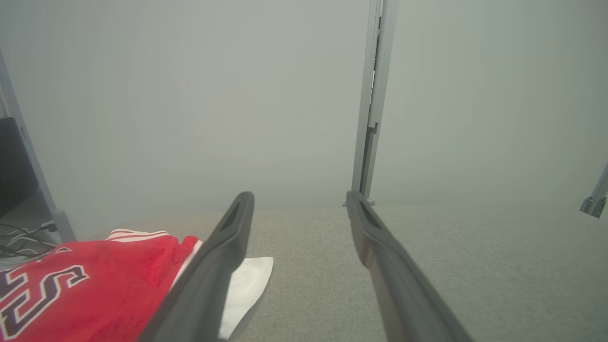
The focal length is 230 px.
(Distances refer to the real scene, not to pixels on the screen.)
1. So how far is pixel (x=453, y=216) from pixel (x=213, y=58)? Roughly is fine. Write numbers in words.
Sixty-seven centimetres.
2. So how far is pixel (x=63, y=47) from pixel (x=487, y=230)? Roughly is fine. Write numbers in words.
One hundred three centimetres.
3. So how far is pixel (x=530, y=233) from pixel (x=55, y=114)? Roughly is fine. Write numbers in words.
One hundred thirteen centimetres.
